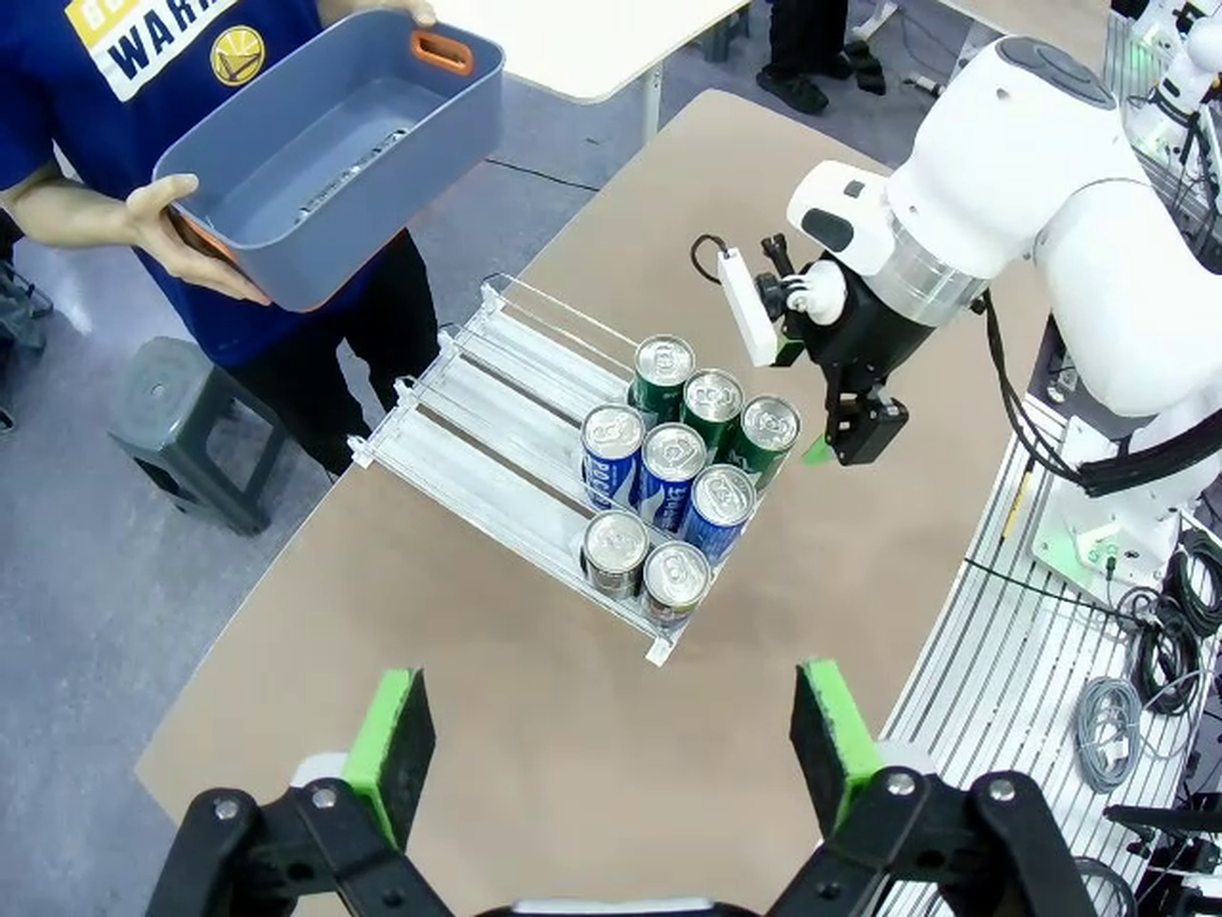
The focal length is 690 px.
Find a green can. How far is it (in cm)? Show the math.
Location: (770, 425)
Endpoints: (739, 426), (785, 454)
Size in pixels = √((785 − 739)² + (454 − 426)²) = 54 px
Physical size ≈ 4.4 cm
Depth = focal length × physical size / size in pixels = 690 × 4.4 / 54 = 56.2 cm
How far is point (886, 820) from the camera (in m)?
0.085
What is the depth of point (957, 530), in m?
0.674
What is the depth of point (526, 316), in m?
0.765
